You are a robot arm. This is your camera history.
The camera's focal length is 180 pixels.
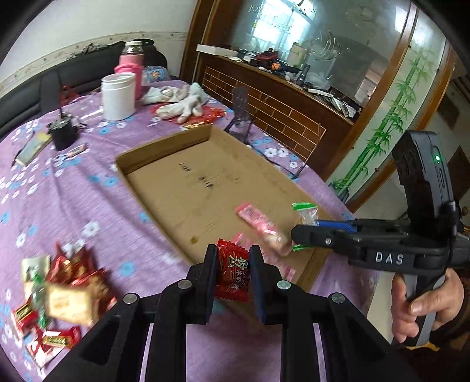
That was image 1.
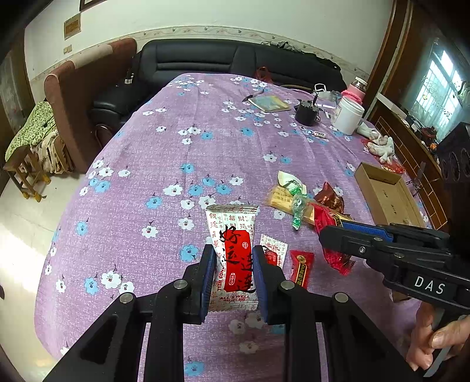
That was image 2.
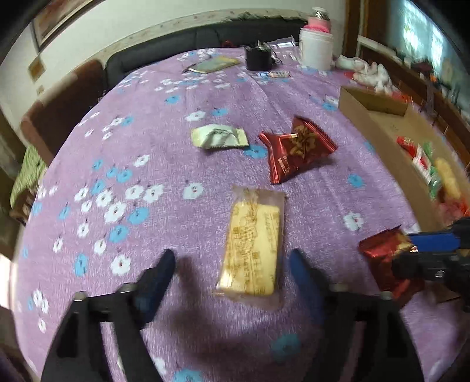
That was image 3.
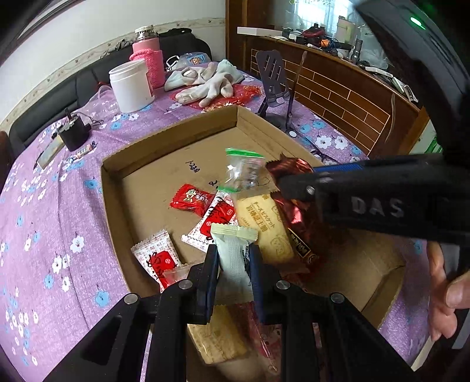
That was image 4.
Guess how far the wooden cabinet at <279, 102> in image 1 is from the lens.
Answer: ~0.839 m
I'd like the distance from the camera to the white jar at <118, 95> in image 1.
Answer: ~0.288 m
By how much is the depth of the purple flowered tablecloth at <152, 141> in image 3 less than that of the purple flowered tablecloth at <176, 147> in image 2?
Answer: 0.107 m
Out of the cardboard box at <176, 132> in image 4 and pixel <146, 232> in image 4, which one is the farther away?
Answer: the cardboard box at <176, 132> in image 4
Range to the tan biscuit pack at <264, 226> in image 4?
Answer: ~0.140 m
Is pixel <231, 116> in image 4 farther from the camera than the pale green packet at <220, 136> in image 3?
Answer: yep
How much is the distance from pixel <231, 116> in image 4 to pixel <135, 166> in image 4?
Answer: ~0.154 m
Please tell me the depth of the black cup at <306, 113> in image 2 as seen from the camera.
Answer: ~0.412 m
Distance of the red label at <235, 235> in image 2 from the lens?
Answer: ~0.116 m
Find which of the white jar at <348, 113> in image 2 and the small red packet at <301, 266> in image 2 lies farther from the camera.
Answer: the white jar
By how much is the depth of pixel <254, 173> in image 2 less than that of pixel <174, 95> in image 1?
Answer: 0.105 m
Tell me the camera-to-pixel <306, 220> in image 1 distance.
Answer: ~0.169 m
